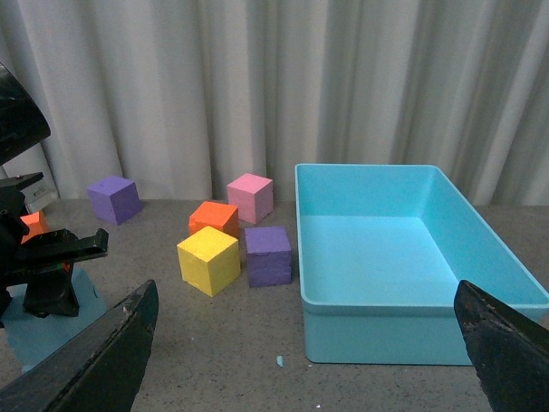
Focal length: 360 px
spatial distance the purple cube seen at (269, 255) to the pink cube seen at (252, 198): 0.173 metres.
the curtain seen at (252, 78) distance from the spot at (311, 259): 0.317 metres.
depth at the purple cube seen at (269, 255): 0.475 metres.
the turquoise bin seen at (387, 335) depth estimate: 0.361 metres.
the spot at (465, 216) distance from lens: 0.503 metres.
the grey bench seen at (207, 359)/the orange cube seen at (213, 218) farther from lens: The orange cube.
